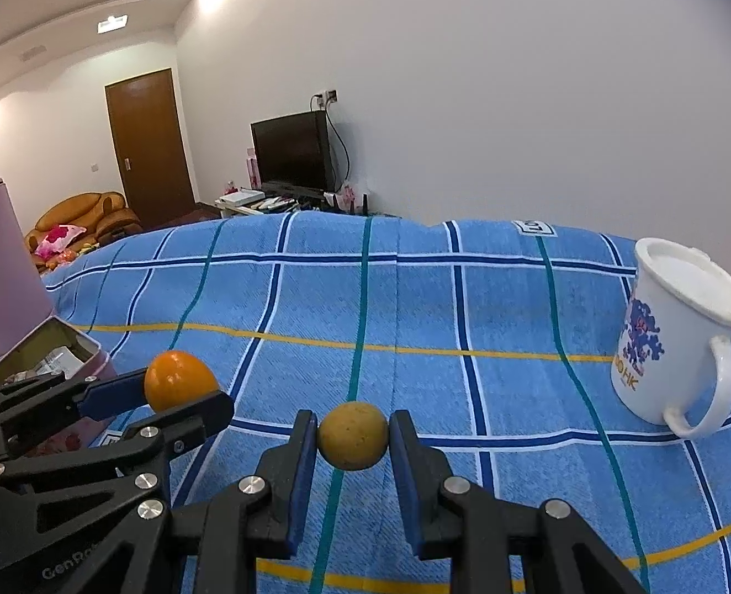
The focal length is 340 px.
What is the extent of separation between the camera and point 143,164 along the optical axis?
325.1 cm

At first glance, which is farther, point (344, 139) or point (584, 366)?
point (344, 139)

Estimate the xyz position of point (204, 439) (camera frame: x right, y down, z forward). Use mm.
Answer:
(-63, 55, 113)

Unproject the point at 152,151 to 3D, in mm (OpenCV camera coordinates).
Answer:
(-2547, -1860, 3272)

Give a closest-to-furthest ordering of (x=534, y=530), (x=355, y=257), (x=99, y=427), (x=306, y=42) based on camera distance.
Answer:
(x=534, y=530) → (x=99, y=427) → (x=355, y=257) → (x=306, y=42)

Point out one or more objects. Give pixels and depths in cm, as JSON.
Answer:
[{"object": "small yellow-brown fruit", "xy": [353, 443], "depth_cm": 10.5}, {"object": "brown door", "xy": [150, 146], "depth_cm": 322.8}]

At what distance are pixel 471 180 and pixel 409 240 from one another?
108.6 cm

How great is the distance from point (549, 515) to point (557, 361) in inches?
7.17

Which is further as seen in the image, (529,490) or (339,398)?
(339,398)

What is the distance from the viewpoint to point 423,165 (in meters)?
1.352

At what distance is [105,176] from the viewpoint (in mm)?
2961

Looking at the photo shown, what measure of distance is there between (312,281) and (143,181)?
4.280m

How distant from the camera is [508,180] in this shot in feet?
3.599

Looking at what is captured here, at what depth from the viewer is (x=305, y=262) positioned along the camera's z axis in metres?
0.288

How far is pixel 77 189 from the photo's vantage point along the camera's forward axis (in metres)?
2.747

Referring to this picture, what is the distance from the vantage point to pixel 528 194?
1059 mm

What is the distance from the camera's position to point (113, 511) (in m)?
0.053

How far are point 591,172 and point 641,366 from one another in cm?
98.5
